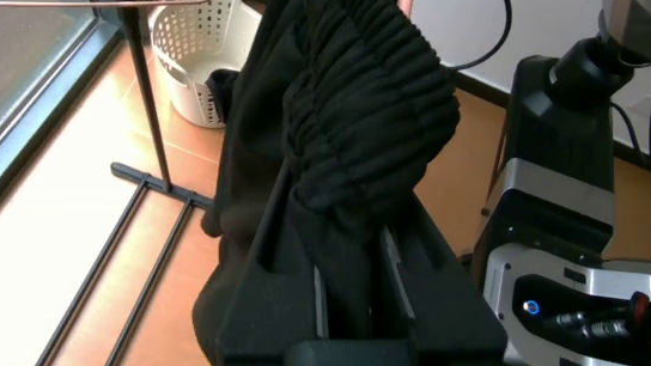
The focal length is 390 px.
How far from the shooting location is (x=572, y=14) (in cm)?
136.5

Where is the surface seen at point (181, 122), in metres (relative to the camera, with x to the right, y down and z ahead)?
(-0.527, -0.221, 1.396)

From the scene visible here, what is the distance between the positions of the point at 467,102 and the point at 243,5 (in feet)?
3.504

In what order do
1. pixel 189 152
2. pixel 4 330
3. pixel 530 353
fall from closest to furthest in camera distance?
pixel 530 353 → pixel 4 330 → pixel 189 152

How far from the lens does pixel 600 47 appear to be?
0.517 metres

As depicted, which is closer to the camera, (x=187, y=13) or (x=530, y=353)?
(x=530, y=353)

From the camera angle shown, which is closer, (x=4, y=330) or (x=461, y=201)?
(x=4, y=330)

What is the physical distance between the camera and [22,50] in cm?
112.4

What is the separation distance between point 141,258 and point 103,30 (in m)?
0.869

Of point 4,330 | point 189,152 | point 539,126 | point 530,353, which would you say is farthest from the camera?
point 189,152

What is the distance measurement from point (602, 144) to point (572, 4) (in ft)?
3.407

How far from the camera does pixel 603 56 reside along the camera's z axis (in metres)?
0.517

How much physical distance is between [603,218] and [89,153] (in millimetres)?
1377

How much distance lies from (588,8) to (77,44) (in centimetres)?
177.9

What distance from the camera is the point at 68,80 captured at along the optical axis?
1284 millimetres

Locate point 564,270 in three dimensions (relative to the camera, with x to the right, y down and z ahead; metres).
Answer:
(0.289, 0.107, 0.487)

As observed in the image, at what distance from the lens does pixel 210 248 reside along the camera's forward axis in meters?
1.245

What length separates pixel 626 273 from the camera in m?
0.468

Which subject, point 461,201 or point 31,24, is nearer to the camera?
point 31,24

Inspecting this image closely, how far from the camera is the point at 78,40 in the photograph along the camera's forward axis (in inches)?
52.51

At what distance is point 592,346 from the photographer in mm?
437

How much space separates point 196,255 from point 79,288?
1.101 feet

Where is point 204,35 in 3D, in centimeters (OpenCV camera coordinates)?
(-44.8, -54.4, 140.1)
